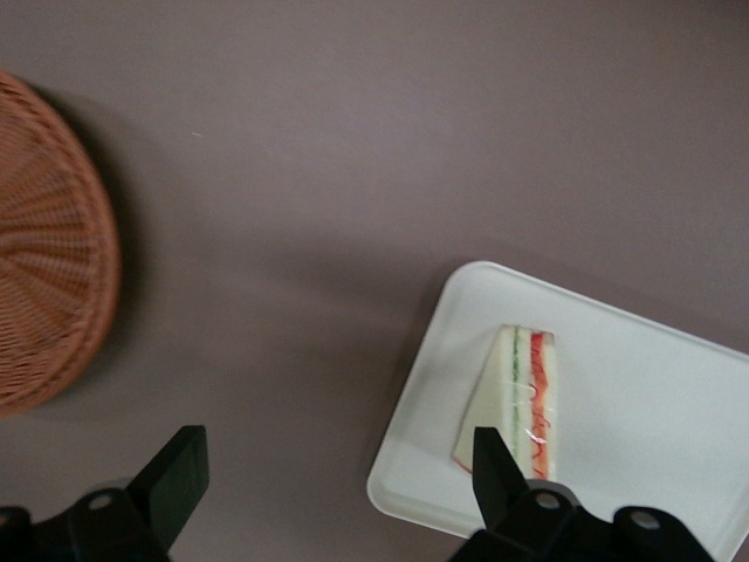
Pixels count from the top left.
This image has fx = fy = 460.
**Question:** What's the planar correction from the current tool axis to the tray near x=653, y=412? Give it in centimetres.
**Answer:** 27.5 centimetres to the right / 10.9 centimetres down

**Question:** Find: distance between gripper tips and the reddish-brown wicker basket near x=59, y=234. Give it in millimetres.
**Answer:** 348 millimetres

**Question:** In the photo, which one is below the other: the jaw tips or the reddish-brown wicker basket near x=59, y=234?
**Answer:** the jaw tips

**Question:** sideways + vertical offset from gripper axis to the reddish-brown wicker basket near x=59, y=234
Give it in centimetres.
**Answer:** 25.4 centimetres to the left / 5.9 centimetres up

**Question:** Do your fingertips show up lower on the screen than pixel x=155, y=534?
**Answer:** no

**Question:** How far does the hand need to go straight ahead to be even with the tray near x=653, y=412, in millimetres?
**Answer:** 247 millimetres

